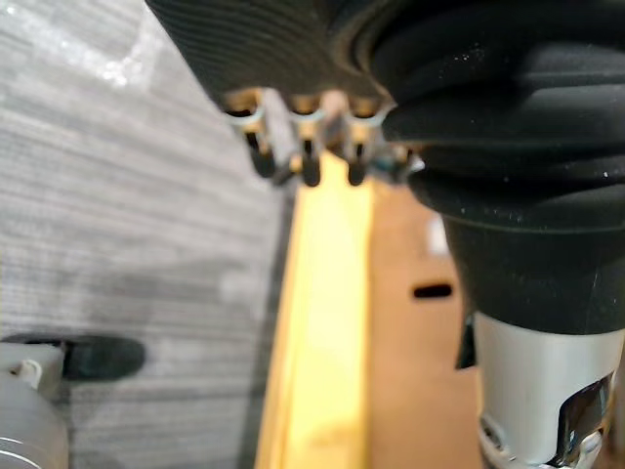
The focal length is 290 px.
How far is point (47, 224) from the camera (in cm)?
44.0
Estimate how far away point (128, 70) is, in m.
0.55
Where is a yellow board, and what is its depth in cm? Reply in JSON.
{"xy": [313, 429], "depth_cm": 42.7}
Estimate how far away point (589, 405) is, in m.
0.06
